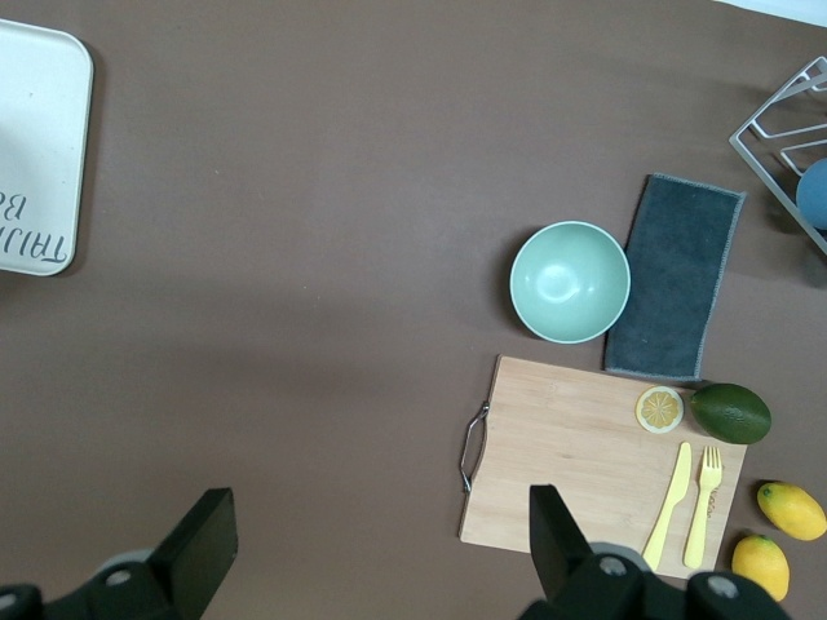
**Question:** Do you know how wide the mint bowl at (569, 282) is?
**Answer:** 13.1 cm

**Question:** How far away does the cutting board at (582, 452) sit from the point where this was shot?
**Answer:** 60.3 cm

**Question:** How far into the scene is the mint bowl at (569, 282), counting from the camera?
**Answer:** 58.1 cm

